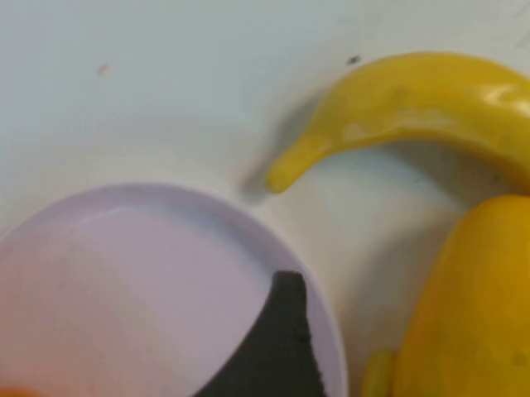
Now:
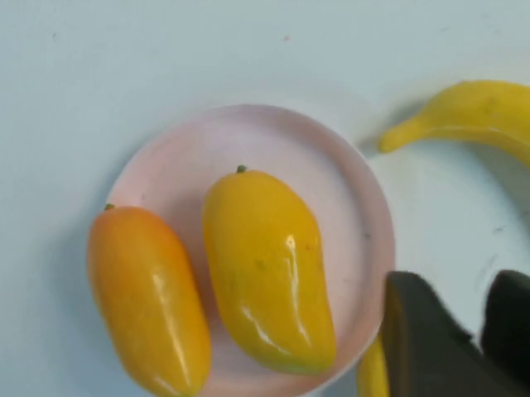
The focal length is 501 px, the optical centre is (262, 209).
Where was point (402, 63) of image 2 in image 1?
[260, 57]
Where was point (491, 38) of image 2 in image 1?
out of view
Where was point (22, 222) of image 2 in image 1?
out of view
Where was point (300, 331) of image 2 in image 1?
out of view
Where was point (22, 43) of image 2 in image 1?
out of view
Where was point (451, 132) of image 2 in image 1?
[356, 143]
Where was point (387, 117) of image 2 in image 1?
[268, 137]
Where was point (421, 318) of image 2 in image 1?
on the gripper
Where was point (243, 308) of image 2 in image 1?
out of view
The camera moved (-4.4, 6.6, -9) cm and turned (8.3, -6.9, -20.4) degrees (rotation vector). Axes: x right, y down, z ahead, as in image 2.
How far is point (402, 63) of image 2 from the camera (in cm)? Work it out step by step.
In image 1: (260, 57)
Lens distortion: small
Without the rotation = (260, 57) rotated by (-8.3, 6.9, 20.4) degrees = (358, 150)
Shift in y = 150 − 63 = 87 px
Pixels from centre = 150 − 209 = -59 px
Depth = (focal length × move down − pixels from centre × move ahead) / shift = (501 × 6.6 − (-59) × (-9)) / 87 = (3306.6 − 531) / 87 = 2775.6 / 87 = 31.9 cm
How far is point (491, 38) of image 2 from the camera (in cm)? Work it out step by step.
In image 1: out of view, so can't triangulate
Depth ≈ 31.3 cm
